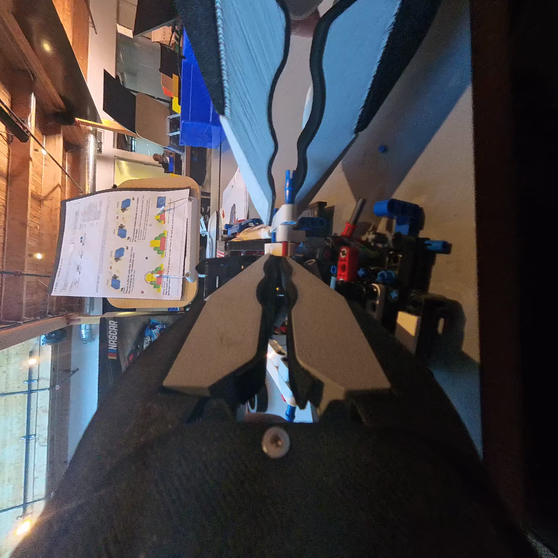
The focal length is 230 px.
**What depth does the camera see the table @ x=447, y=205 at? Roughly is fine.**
approx. 11 cm

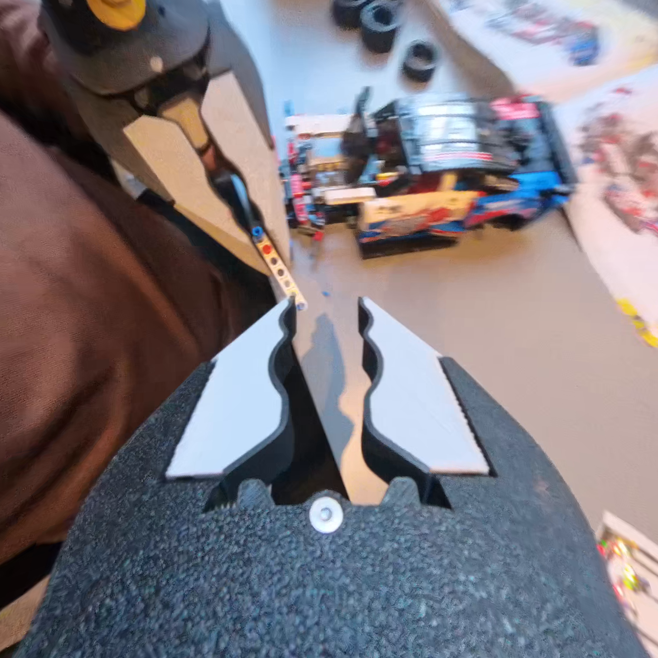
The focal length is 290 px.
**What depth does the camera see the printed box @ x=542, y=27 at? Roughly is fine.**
approx. 32 cm

